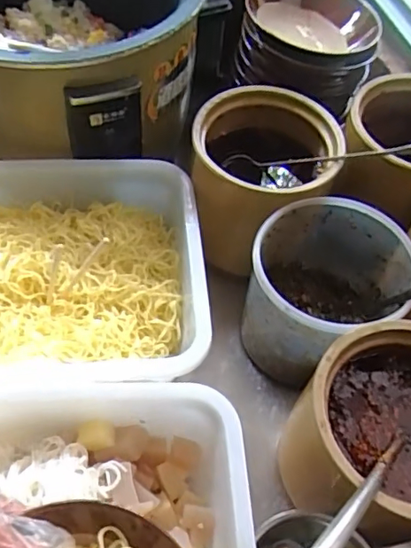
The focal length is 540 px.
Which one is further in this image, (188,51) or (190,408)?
(188,51)

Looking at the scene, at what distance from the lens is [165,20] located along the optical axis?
567 mm

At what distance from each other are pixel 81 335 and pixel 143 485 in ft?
0.497

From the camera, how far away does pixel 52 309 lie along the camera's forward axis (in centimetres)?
54.0

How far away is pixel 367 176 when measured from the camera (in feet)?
2.016

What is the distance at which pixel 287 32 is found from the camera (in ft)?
2.346

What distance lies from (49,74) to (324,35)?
0.377m

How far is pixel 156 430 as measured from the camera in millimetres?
503

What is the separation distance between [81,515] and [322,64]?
1.786 ft

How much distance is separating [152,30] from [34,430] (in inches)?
16.19

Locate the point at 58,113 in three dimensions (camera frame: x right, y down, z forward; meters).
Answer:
(-0.157, -0.171, 0.574)

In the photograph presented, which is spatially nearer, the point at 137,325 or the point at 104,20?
the point at 137,325

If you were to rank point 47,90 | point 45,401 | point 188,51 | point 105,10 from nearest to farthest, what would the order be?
point 45,401 < point 47,90 < point 188,51 < point 105,10

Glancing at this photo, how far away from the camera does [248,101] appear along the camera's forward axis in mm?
628

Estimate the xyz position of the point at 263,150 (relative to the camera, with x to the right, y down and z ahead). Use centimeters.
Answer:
(7.2, -15.4, 68.4)

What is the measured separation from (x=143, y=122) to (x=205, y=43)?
0.949 ft

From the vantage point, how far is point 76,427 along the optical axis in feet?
1.575

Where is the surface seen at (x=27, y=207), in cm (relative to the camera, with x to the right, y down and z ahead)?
(-20.8, -7.8, 62.2)

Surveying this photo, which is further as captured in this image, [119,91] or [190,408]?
[119,91]

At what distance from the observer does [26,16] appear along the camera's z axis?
728 millimetres

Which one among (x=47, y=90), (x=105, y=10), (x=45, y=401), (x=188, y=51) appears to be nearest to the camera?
(x=45, y=401)

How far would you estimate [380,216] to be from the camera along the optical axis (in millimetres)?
543

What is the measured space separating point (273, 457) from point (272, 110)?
389 millimetres
